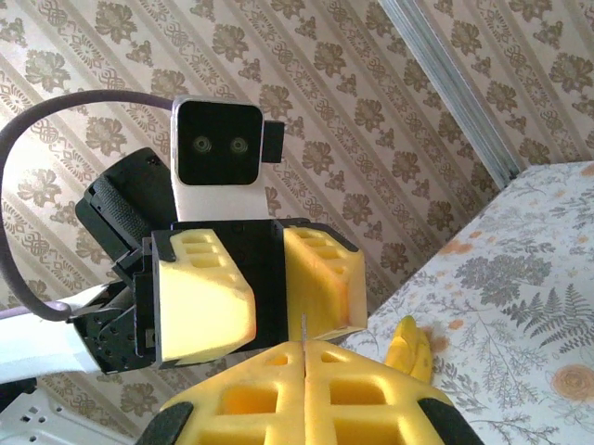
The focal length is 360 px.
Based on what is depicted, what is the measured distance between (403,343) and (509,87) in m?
0.532

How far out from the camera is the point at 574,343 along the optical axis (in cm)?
38.7

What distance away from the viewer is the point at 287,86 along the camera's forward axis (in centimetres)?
70.6

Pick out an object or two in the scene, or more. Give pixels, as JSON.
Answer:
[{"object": "key", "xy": [304, 332]}]

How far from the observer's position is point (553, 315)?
430 mm

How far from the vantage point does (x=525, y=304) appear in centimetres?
47.1

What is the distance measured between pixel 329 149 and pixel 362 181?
0.317 feet

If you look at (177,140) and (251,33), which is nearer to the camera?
(177,140)

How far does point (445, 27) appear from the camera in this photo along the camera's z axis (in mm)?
703

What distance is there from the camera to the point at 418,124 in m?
0.776

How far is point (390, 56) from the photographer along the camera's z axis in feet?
2.461

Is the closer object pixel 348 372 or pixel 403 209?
pixel 348 372

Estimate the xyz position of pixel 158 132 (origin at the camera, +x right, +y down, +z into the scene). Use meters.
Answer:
(-0.249, -0.159, 0.635)

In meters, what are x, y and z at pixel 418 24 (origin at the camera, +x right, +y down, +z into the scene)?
(0.241, -0.403, 0.730)

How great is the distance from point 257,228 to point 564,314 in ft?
1.379

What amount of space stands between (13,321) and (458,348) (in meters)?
0.503

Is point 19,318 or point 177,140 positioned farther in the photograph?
point 19,318

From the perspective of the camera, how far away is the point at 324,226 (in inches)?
7.33
